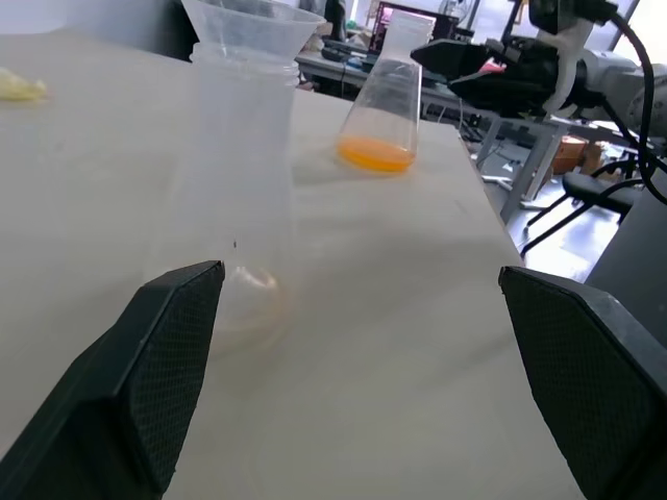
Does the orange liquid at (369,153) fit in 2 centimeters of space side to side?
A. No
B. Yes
A
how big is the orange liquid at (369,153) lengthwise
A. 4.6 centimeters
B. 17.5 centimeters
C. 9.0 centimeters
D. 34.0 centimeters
C
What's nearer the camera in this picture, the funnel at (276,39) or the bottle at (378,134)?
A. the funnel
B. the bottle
A
